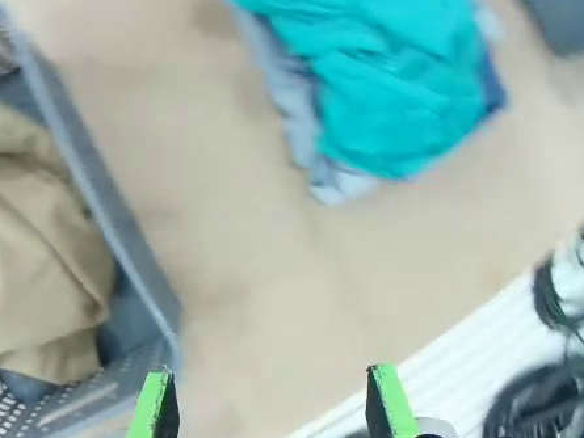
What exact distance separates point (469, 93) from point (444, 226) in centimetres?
13.8

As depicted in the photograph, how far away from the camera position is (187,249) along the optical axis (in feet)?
1.365

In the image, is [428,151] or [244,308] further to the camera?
[244,308]

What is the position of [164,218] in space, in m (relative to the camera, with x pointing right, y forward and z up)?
(-0.112, 0.411, 0.001)

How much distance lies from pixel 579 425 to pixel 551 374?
168 millimetres

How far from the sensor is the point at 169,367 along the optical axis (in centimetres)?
31.4

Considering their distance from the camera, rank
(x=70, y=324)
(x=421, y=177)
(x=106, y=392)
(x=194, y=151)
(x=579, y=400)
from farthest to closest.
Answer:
(x=579, y=400) → (x=421, y=177) → (x=194, y=151) → (x=70, y=324) → (x=106, y=392)

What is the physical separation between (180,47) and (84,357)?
0.945ft

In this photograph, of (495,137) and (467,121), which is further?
(495,137)

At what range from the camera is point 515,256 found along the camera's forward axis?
0.462m

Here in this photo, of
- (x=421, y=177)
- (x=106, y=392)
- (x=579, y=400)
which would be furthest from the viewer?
(x=579, y=400)

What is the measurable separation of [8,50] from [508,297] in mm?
660

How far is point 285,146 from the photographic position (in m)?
0.421

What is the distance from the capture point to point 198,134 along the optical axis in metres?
0.410

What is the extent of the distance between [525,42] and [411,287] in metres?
0.288

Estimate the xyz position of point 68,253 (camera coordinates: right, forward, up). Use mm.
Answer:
(-165, 328, -25)

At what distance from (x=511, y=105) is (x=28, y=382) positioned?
55.8 centimetres

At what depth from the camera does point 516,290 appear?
622 mm

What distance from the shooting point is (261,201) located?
0.422 m

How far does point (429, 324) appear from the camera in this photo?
454 millimetres

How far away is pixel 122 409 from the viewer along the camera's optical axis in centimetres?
29.4

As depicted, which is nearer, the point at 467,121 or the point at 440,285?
the point at 467,121

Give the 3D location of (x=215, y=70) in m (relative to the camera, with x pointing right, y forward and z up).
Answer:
(-0.066, 0.408, 0.133)
